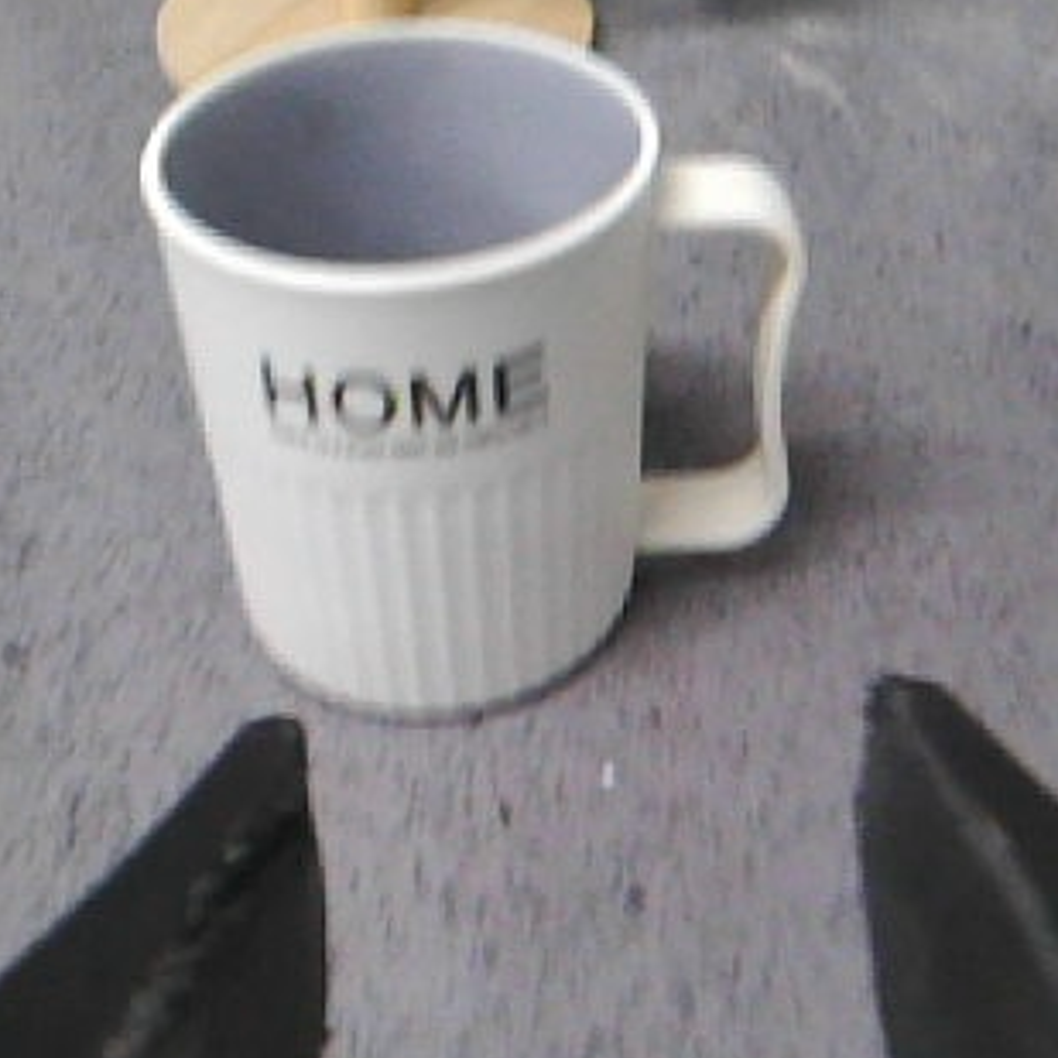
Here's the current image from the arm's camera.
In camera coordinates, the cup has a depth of 24.6 cm.
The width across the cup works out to 10.1 cm.
